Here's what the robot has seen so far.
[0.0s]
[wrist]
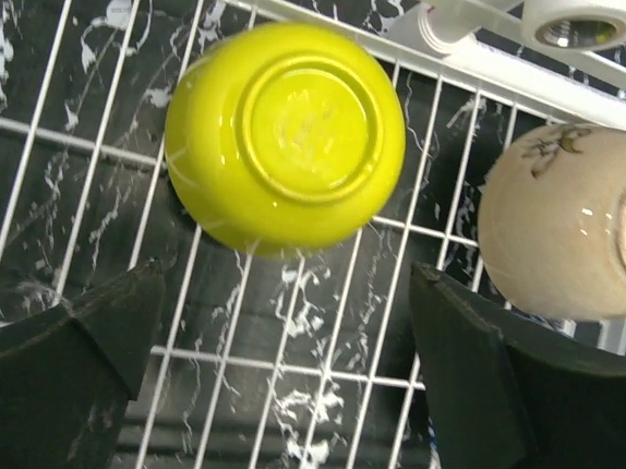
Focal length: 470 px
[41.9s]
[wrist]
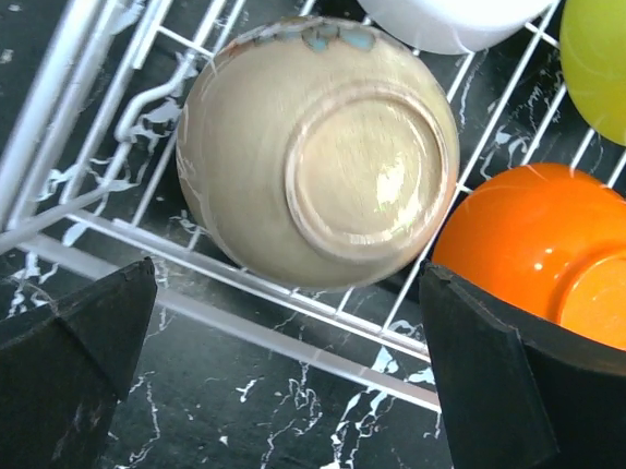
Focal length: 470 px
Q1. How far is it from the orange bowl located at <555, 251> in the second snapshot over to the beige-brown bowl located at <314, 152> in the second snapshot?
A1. 124 mm.

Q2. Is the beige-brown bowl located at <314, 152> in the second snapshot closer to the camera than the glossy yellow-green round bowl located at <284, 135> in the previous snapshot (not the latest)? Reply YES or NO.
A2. YES.

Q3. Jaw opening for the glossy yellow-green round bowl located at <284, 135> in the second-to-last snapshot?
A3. 103 mm.

